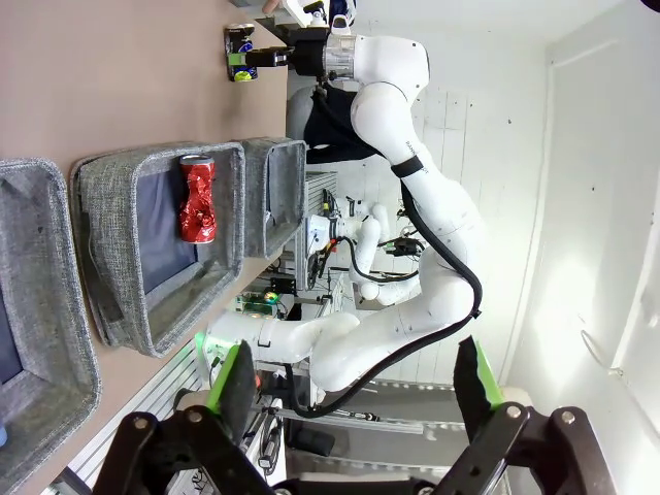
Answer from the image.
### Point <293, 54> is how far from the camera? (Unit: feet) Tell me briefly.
1.9 ft, roughly.

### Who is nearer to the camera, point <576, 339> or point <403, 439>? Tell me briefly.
Point <576, 339> is nearer the lens.

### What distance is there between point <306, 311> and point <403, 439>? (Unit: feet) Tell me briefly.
It's about 5.1 ft.

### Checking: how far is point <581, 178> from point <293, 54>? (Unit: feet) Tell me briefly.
About 8.8 ft.

